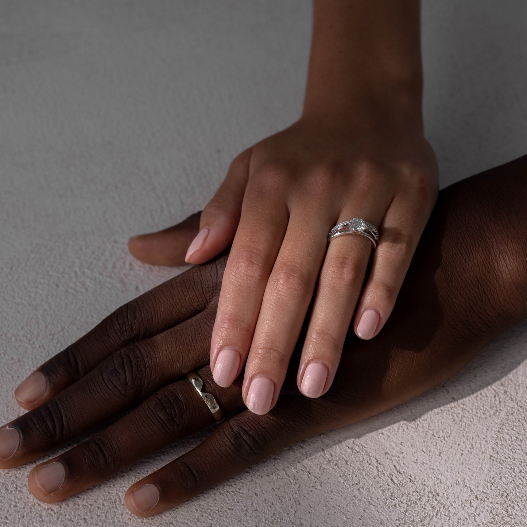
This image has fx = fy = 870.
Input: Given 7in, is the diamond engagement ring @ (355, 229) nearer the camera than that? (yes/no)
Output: No
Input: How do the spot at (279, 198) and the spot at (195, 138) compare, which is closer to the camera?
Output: The spot at (279, 198)
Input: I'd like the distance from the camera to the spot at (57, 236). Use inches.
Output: 16.4in
